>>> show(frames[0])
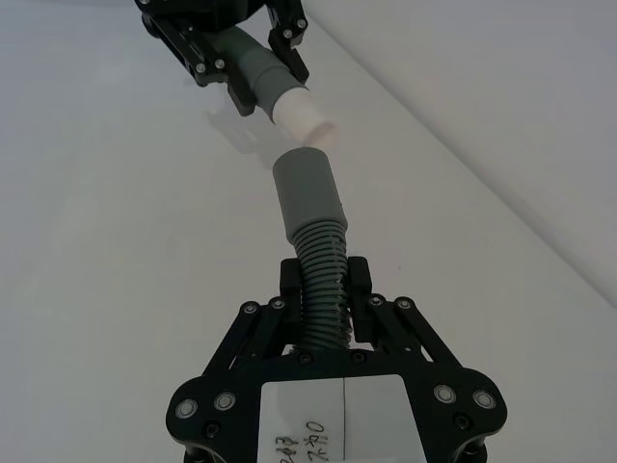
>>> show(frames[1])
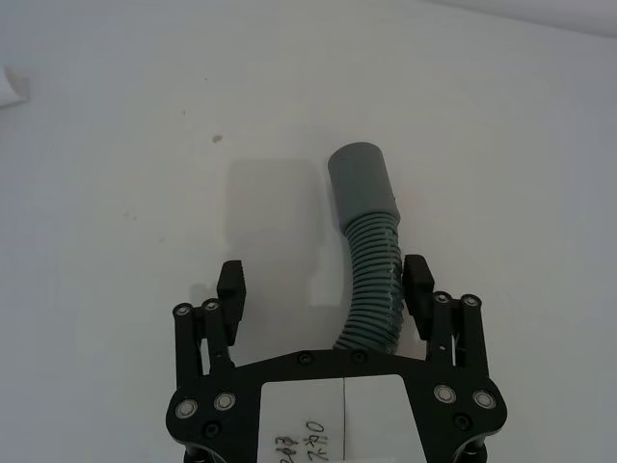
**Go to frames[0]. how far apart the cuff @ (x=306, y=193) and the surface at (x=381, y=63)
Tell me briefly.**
~317 mm

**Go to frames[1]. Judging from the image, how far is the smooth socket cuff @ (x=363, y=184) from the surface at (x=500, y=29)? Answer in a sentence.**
It's about 158 mm.

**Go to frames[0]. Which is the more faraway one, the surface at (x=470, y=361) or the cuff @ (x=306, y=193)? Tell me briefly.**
The surface at (x=470, y=361), by depth.

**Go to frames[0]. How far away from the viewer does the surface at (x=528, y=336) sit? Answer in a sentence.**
Its depth is about 257 mm.

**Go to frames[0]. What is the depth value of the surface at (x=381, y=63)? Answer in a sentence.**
The surface at (x=381, y=63) sits about 421 mm away.

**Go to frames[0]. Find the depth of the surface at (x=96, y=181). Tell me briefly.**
Around 291 mm.

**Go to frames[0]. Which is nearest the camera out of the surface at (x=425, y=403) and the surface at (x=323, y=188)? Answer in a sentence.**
The surface at (x=425, y=403) sits closer.

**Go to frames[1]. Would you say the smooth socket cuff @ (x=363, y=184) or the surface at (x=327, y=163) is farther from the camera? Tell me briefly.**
the surface at (x=327, y=163)

